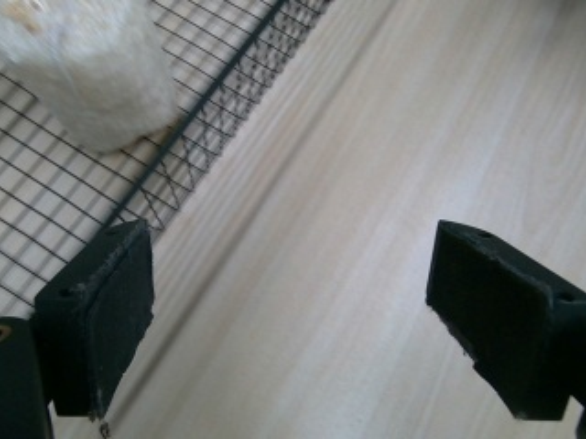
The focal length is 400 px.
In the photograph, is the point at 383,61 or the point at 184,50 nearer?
the point at 184,50

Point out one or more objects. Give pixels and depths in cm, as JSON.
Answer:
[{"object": "cylinder", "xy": [86, 68], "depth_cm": 13.8}]

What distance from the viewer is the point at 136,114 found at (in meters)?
0.178

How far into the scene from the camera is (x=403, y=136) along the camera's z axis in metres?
0.247

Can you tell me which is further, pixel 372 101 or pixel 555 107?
pixel 555 107

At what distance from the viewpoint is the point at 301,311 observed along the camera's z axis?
0.679 feet

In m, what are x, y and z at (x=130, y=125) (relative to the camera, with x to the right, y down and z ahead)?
(-0.078, -0.045, 0.184)

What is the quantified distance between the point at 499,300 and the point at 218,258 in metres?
0.149

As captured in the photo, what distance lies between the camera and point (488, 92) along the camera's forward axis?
0.875 feet

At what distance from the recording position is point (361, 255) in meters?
0.221

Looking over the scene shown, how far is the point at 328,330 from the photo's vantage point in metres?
0.207

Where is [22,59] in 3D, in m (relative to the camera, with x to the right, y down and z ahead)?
(-0.099, -0.059, 0.135)

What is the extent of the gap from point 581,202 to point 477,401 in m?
0.138

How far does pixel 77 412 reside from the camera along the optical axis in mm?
65

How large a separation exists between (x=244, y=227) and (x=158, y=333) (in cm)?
7.0

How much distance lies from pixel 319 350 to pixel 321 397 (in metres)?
0.022

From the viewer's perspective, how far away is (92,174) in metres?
0.205

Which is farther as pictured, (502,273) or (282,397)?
(282,397)
